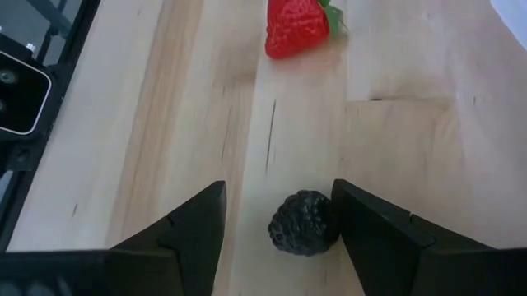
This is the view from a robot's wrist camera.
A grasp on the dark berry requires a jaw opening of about 2.6 centimetres.
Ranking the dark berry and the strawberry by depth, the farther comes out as the strawberry.
